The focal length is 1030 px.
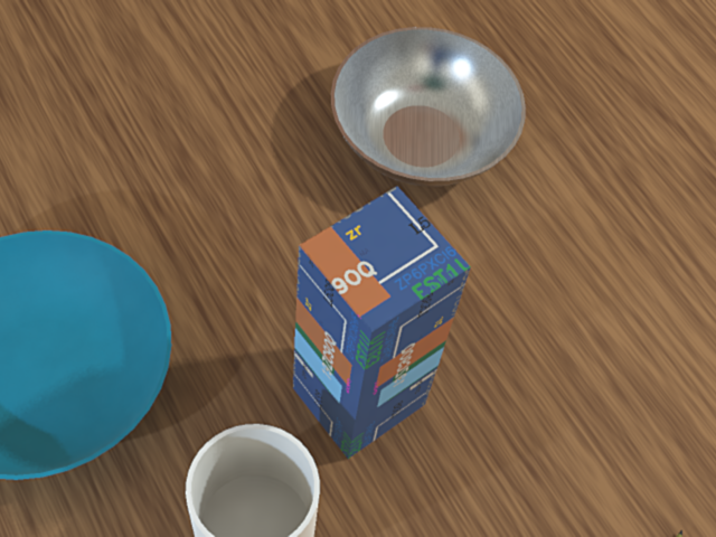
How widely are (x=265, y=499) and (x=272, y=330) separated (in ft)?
0.429

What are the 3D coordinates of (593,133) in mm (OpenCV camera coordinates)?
(203, -116, 891)

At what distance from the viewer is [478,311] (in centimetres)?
79.6

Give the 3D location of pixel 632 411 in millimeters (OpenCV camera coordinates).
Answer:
(202, 105, 763)

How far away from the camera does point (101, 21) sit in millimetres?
914

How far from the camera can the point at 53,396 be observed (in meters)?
0.732

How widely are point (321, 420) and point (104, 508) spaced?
0.159m

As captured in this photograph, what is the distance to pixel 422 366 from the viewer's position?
67.0cm

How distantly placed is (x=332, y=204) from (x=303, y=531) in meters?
0.304

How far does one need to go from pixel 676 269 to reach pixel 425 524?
296mm

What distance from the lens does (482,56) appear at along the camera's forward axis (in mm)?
867

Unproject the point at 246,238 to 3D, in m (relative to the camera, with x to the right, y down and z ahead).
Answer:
(-0.088, -0.023, 0.813)

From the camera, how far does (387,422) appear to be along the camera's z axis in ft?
2.368

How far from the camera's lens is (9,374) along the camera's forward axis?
2.422ft

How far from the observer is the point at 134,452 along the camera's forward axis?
28.36 inches

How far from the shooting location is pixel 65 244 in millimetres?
761

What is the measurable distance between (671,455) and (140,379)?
15.15 inches
